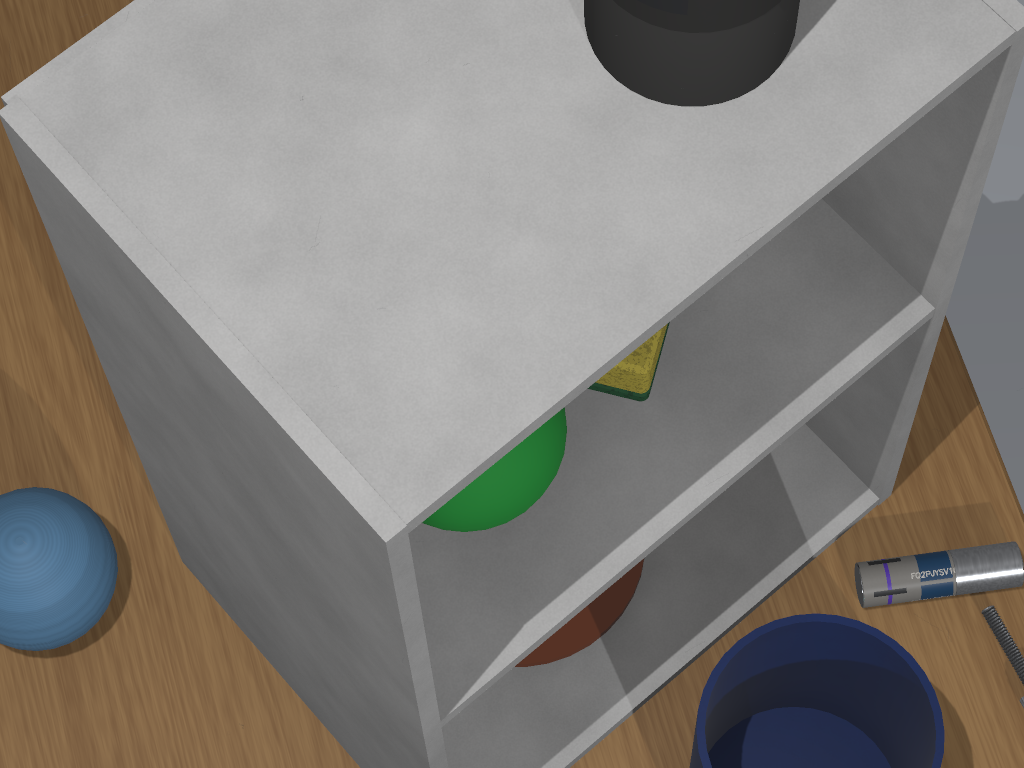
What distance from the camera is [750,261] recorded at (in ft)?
3.04

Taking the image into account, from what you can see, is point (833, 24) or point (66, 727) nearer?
point (833, 24)

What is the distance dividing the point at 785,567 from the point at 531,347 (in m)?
0.39

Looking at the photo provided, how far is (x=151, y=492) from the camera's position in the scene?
1105 mm

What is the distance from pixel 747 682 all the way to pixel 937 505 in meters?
0.14

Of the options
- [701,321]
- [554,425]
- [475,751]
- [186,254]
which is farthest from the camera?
[475,751]

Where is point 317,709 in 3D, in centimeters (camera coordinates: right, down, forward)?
(-7.6, 12.7, 104.7)

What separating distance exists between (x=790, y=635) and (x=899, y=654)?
4.1cm

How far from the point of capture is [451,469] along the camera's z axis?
70.1cm

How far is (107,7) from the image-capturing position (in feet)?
3.93

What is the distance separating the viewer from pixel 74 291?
0.85 meters

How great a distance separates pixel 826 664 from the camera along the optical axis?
1.00 meters

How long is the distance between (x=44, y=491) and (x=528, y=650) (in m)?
0.26

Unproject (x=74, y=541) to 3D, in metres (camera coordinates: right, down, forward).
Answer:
(-0.169, 0.061, 1.036)

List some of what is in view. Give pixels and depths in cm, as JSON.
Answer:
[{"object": "battery", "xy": [939, 574], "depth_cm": 106.4}]

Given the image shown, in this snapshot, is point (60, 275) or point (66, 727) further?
point (60, 275)

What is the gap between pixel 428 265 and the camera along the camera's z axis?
72.5cm

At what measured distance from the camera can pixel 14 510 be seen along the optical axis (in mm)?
1038
